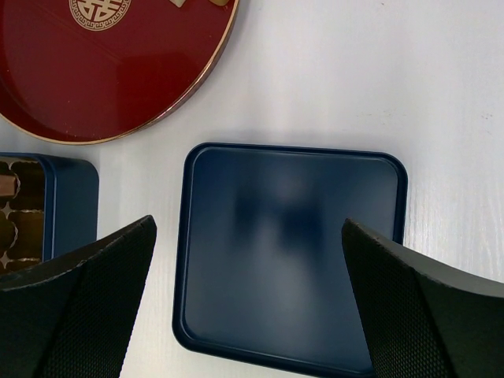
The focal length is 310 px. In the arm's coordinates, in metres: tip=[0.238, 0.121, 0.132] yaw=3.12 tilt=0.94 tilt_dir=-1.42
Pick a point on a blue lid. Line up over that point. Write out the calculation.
Blue lid: at (264, 295)
Spot straight below the gripper: (281, 215)
Error right in the picture ≈ -0.014 m
Error up in the picture ≈ -0.070 m
Picture right, in the arm's axes = (cos(yaw), sin(yaw)) = (cos(3.12), sin(3.12)) = (-1.000, 0.022)
Picture up, in the arm's axes = (-sin(yaw), cos(yaw)) = (-0.022, -1.000)
Move = error right × picture right + error up × picture up = -0.014 × (-1.000, 0.022) + (-0.070) × (-0.022, -1.000) = (0.016, 0.070) m
Target = tip + move = (0.238, 0.121) + (0.016, 0.070) = (0.254, 0.191) m
Distance to move = √(0.016² + 0.070²) = 0.072 m
Lined up already (within 0.02 m)? 0.072 ≥ 0.02, so no
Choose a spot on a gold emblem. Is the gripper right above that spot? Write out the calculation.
Gold emblem: at (95, 15)
Spot straight below the gripper: (281, 215)
Error right in the picture ≈ -0.182 m
Error up in the picture ≈ 0.193 m
Picture right, in the arm's axes = (cos(yaw), sin(yaw)) = (cos(3.12), sin(3.12)) = (-1.000, 0.022)
Picture up, in the arm's axes = (-sin(yaw), cos(yaw)) = (-0.022, -1.000)
Move = error right × picture right + error up × picture up = -0.182 × (-1.000, 0.022) + 0.193 × (-0.022, -1.000) = (0.178, -0.197) m
Target = tip + move = (0.238, 0.121) + (0.178, -0.197) = (0.416, -0.076) m
Distance to move = √(0.178² + (-0.197)²) = 0.266 m
Lined up (within 0.02 m)? 0.266 ≥ 0.02, so no
